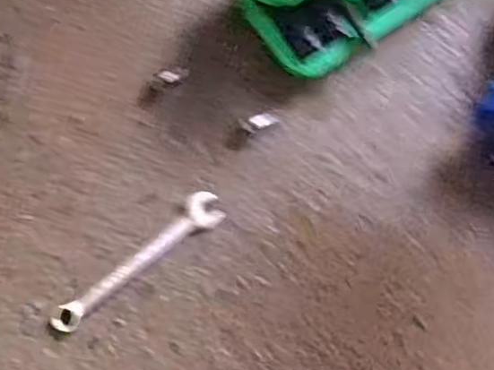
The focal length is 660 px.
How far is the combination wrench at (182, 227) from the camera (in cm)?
50.0
